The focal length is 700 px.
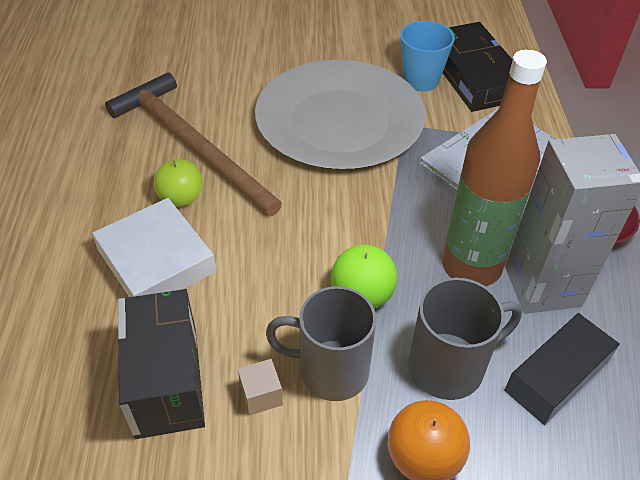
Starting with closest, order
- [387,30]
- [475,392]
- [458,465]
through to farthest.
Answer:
[458,465] < [475,392] < [387,30]

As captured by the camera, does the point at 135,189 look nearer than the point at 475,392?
No

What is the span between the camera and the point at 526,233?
31.09 inches

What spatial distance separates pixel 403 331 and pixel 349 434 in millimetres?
142

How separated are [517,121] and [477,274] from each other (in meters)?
0.216

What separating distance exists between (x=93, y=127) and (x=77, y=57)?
18.5 centimetres

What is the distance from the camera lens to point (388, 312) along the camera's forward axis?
2.697ft

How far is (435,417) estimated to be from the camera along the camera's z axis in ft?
2.156

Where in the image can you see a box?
(154, 251)

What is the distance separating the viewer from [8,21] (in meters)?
1.210

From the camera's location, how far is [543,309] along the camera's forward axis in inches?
32.31

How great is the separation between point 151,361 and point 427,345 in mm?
274

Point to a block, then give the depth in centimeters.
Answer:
(561,368), 73.0 centimeters

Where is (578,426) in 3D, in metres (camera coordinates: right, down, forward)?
(0.271, 0.195, 0.731)

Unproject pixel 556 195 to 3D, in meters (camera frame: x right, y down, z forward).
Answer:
(0.239, -0.045, 0.704)

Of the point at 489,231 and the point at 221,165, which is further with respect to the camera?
the point at 221,165

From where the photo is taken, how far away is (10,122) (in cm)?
103.7

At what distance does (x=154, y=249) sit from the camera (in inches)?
32.97

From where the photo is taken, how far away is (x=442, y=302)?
749 millimetres
